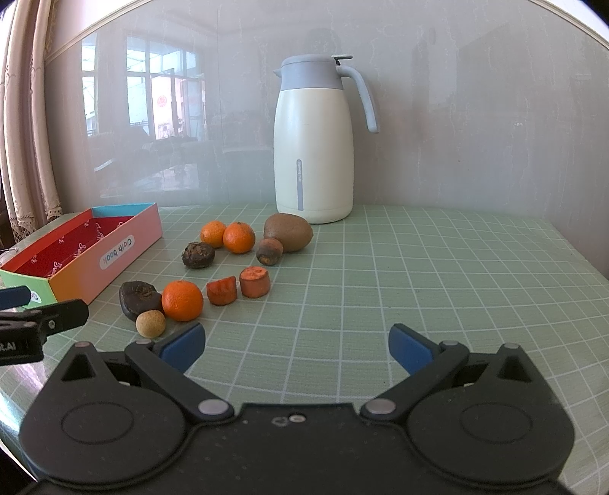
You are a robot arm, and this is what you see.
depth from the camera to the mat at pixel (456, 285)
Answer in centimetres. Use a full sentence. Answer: Relative to the camera, the mat at pixel (456, 285) sits at a depth of 27.9 cm.
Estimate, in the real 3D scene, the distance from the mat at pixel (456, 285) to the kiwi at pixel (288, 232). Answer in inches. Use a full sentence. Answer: The real-world distance between the mat at pixel (456, 285) and the kiwi at pixel (288, 232) is approximately 8.2 in.
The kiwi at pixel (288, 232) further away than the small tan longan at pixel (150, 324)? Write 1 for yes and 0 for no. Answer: 1
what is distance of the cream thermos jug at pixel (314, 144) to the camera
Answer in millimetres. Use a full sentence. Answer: The cream thermos jug at pixel (314, 144) has a depth from the camera of 389 mm.
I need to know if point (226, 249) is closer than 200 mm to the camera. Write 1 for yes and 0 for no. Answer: 0
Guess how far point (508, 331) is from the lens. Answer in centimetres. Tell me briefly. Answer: Point (508, 331) lies at roughly 20.6 cm from the camera.
